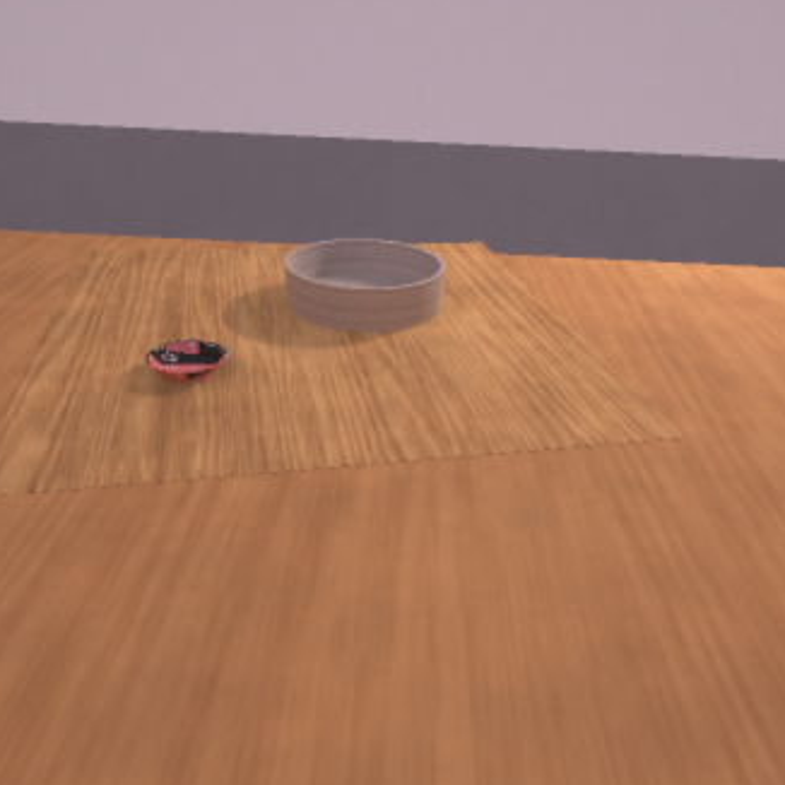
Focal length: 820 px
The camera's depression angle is 27 degrees.
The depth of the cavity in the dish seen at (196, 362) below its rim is 9 millimetres.
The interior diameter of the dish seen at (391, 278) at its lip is 122 millimetres.
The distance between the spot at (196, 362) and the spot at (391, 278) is 224 millimetres.
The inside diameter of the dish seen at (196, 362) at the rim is 48 millimetres.
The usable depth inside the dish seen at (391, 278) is 30 millimetres.
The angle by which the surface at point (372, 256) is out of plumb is 2 degrees.
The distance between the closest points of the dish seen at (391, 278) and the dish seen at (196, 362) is 90 millimetres.
